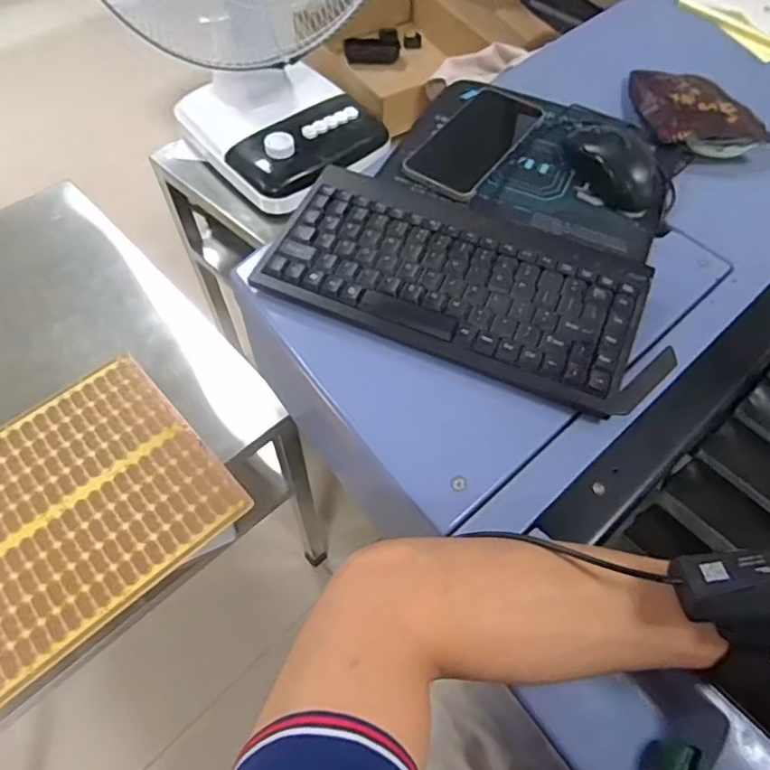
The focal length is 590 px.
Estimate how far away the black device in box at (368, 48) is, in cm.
116.4
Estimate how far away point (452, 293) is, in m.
0.472
